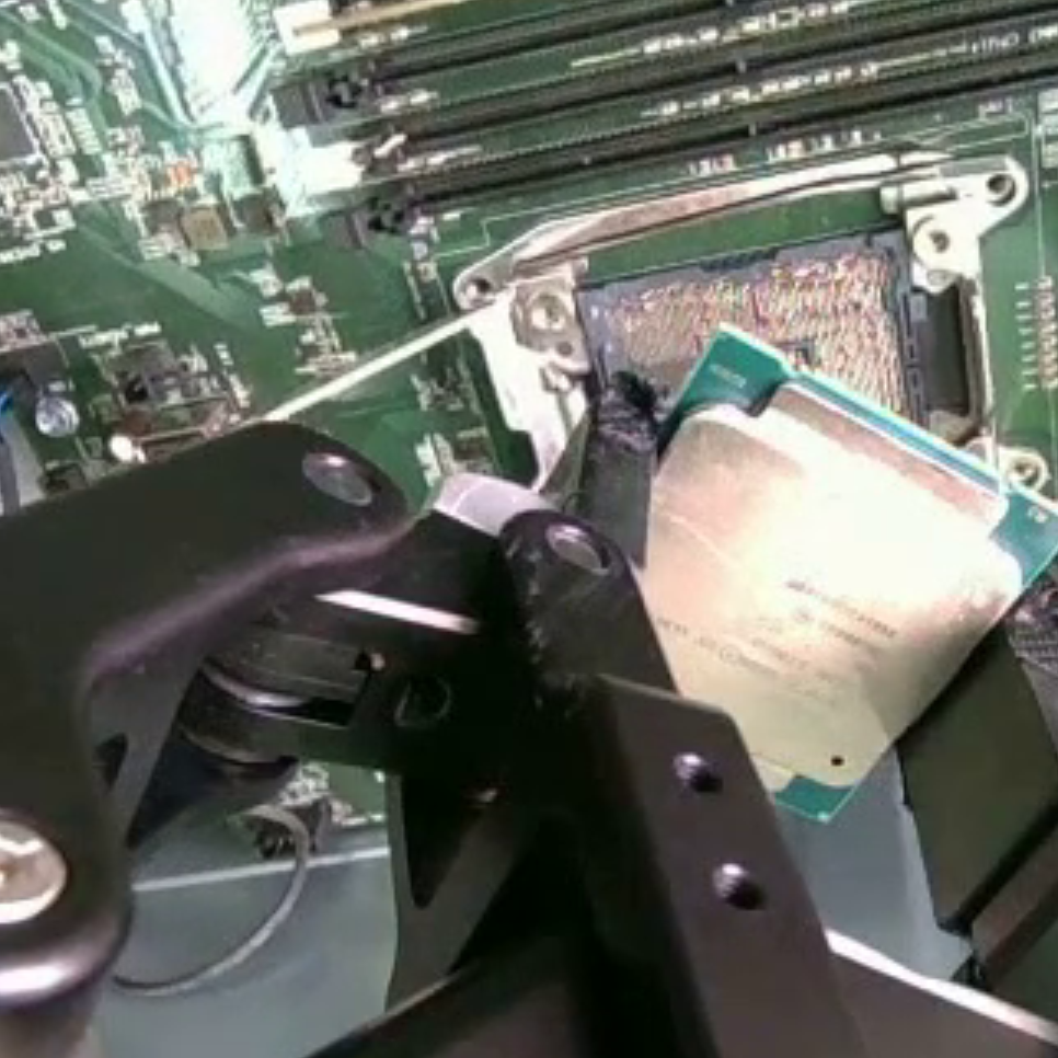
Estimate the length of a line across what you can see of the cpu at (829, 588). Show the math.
Physical size ≈ 4.1 cm
Edge pixels: (655, 477), (957, 669)
Size in pixels = √((957 - 655)² + (669 - 477)²) = 358 px
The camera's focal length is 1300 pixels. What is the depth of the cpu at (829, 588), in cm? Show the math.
Depth = focal length · physical size / size in pixels = 1300 · 4.1 / 358 = 14.9 cm
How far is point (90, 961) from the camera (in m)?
0.06
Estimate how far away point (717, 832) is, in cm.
8.4
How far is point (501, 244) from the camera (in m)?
0.23
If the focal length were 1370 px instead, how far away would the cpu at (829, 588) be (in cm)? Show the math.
Depth = focal length · physical size / size in pixels = 1370 · 4.1 / 358 = 15.7 cm
